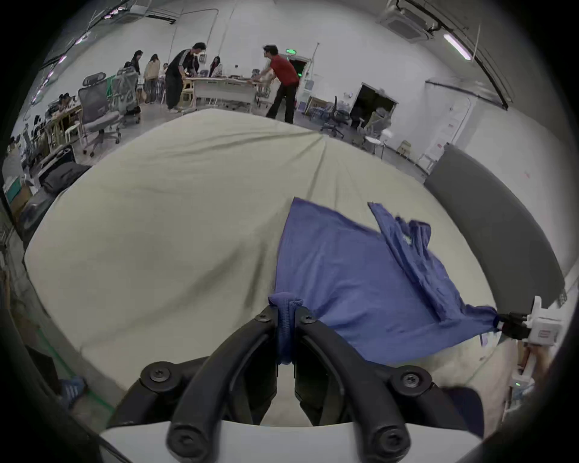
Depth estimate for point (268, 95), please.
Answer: 4.089 metres
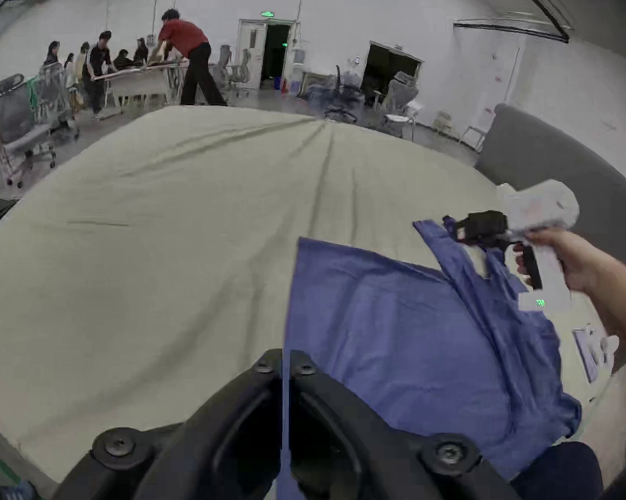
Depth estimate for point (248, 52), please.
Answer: 3.772 metres
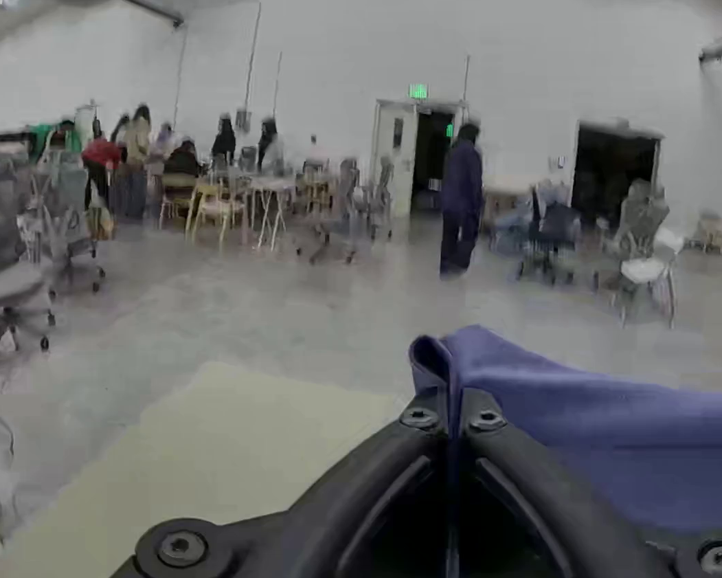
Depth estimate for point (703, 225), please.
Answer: 5.010 metres
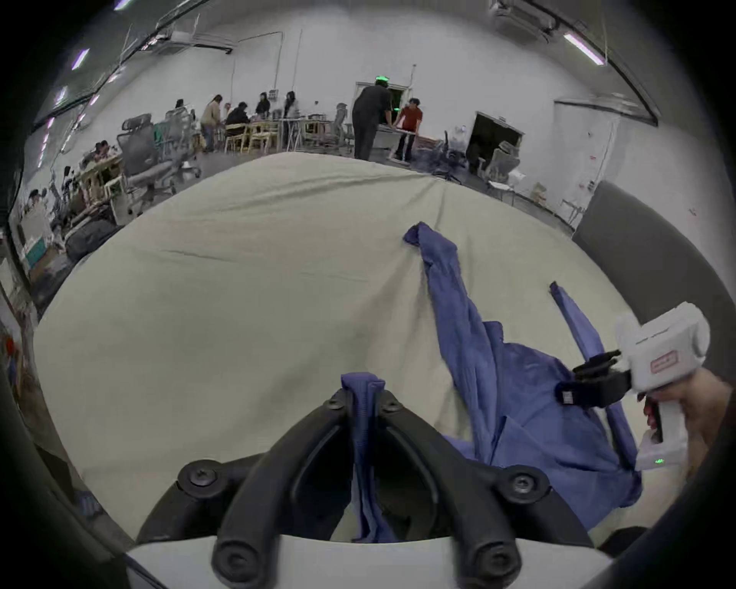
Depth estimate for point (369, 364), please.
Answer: 0.217 metres
